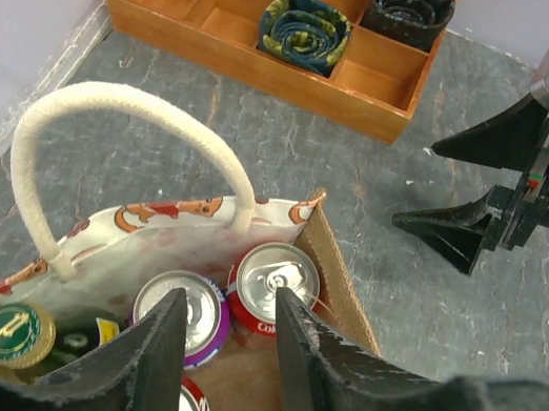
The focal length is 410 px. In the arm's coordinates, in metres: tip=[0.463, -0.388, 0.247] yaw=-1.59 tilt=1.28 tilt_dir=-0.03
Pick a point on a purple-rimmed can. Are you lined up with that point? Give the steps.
Purple-rimmed can: at (209, 325)
Spot straight below the gripper: (226, 363)
Offset right in the picture ≈ -0.011 m
Offset up in the picture ≈ 0.011 m
Picture right, in the arm's axes = (cos(yaw), sin(yaw)) = (cos(-1.59), sin(-1.59)) = (-0.019, -1.000)
Picture up, in the arm's axes = (-sin(yaw), cos(yaw)) = (1.000, -0.019)
Move = offset right · picture right + offset up · picture up = -0.011 · (-0.019, -1.000) + 0.011 · (1.000, -0.019) = (0.011, 0.011) m
Target = tip + move = (0.463, -0.388) + (0.011, 0.011) = (0.474, -0.377) m
Distance to move = √(0.011² + 0.011²) = 0.016 m
Lined up (within 0.02 m)? 0.016 < 0.02, so yes
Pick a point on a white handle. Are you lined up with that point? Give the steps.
White handle: at (85, 95)
Spot straight below the gripper: (226, 363)
Offset right in the picture ≈ -0.052 m
Offset up in the picture ≈ 0.065 m
Picture right, in the arm's axes = (cos(yaw), sin(yaw)) = (cos(-1.59), sin(-1.59)) = (-0.019, -1.000)
Picture up, in the arm's axes = (-sin(yaw), cos(yaw)) = (1.000, -0.019)
Move = offset right · picture right + offset up · picture up = -0.052 · (-0.019, -1.000) + 0.065 · (1.000, -0.019) = (0.066, 0.051) m
Target = tip + move = (0.463, -0.388) + (0.066, 0.051) = (0.529, -0.337) m
Distance to move = √(0.066² + 0.051²) = 0.083 m
Lined up (within 0.02 m)? 0.083 ≥ 0.02, so no
